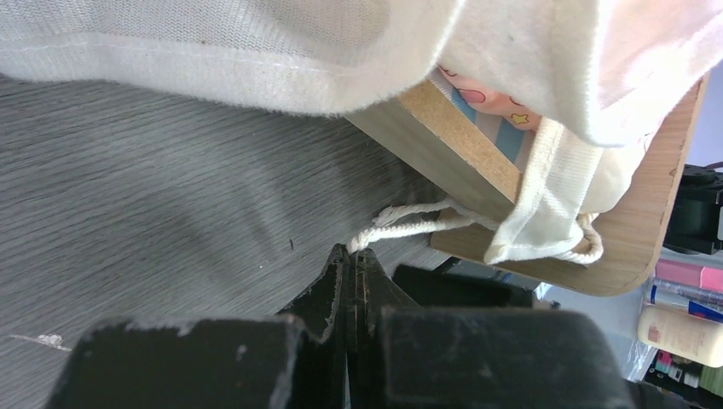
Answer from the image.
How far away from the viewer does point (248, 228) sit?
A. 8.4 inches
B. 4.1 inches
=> A
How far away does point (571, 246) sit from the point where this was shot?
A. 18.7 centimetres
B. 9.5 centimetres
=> A
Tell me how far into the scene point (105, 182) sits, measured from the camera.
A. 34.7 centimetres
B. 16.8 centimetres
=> B
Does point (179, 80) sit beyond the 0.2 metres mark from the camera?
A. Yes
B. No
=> B
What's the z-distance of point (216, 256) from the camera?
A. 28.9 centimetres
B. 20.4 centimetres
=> B
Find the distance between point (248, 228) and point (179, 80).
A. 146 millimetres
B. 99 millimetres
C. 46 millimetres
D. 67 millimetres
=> A
